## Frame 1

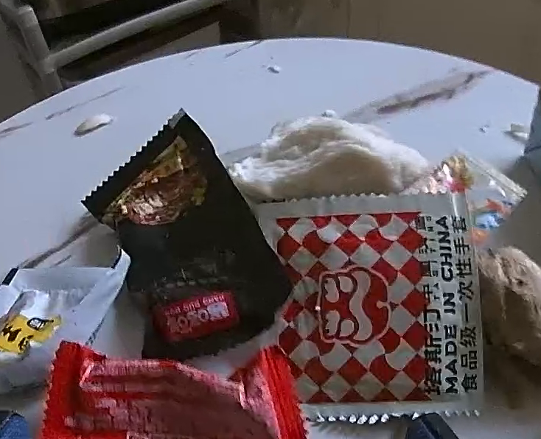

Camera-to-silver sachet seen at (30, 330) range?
Its depth is about 14.2 cm.
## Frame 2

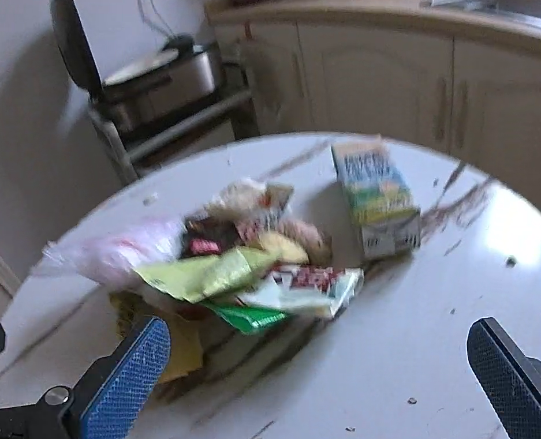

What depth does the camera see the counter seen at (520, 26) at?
43.3 cm from the camera.
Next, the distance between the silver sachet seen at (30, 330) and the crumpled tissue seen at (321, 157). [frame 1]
I'd say 11.9 cm.
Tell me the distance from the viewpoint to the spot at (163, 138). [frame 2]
It's 92.6 cm away.
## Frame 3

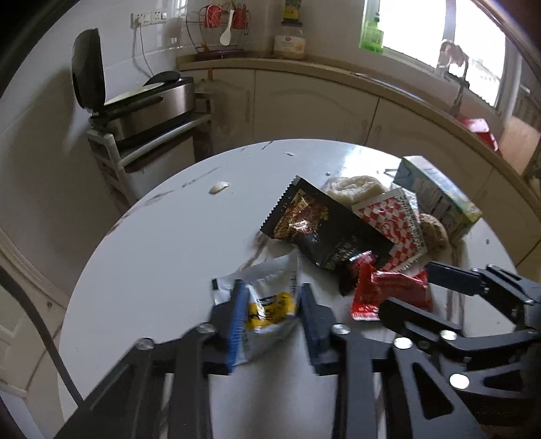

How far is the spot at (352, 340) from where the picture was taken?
The spot at (352, 340) sits about 7.3 cm away.
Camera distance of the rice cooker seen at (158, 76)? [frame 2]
Looks like 84.6 cm.
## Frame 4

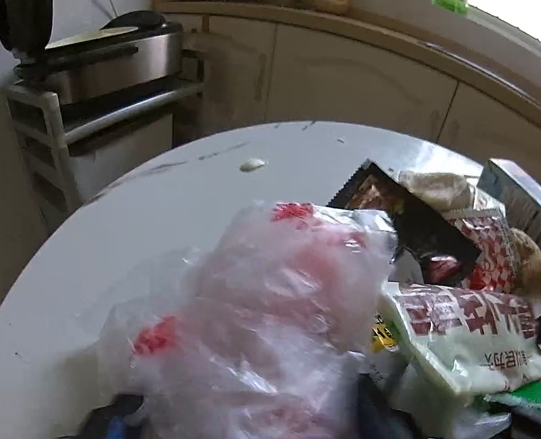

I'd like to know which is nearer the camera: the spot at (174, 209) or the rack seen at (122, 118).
Pretty sure it's the spot at (174, 209).
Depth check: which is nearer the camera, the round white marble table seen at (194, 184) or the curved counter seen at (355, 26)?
The nearer one is the round white marble table.
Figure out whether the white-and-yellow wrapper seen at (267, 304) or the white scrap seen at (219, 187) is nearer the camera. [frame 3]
The white-and-yellow wrapper is nearer the lens.
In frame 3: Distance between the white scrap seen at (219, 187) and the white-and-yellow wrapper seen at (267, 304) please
That's roughly 16.3 cm.
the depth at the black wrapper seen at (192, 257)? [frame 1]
Depth: 14.9 cm.
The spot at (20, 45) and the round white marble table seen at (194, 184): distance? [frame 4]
It's about 69.6 cm.
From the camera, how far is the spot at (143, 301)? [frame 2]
Roughly 26.4 cm.
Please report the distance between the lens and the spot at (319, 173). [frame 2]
38.6 cm from the camera.
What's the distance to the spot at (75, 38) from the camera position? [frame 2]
Somewhere near 71.0 cm.
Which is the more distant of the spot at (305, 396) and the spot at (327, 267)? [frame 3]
That's the spot at (327, 267).
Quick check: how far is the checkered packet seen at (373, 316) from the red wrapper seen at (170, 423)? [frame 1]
I'd say 6.8 cm.
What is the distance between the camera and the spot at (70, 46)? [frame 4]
About 62.3 cm.
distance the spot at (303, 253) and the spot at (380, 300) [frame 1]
Just about 2.8 cm.
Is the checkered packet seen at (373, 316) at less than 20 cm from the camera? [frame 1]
yes
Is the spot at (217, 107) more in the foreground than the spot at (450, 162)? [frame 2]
no
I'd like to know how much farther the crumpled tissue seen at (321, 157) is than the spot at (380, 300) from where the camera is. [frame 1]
by 2.0 cm
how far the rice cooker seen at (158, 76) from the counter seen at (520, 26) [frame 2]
It comes to 82.5 cm.
